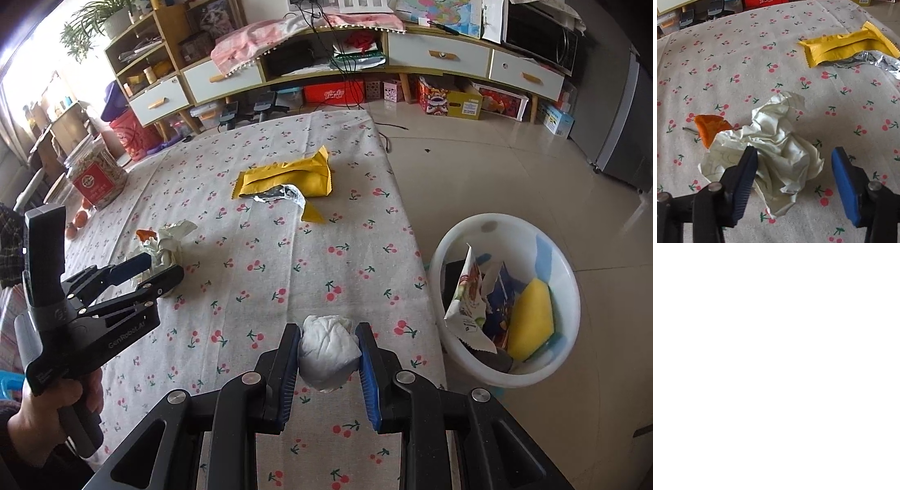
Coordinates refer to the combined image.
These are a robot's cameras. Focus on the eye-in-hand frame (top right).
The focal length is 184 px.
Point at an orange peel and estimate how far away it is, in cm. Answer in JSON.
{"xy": [711, 127], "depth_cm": 14.2}
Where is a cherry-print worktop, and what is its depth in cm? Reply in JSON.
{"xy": [861, 103], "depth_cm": 17.7}
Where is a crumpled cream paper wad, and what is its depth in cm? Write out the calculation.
Location: (778, 151)
Opposite edges: (741, 127), (807, 181)
Apparent size = √((807 − 741)² + (181 − 127)²) = 85 px
True size ≈ 5.3 cm
Distance from the camera = focal length × true size ÷ apparent size = 184 × 5.3 ÷ 85 = 11.5 cm
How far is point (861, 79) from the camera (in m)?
0.198
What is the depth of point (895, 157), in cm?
14.0
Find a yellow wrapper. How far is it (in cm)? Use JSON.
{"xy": [846, 46], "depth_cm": 20.7}
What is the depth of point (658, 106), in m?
0.183
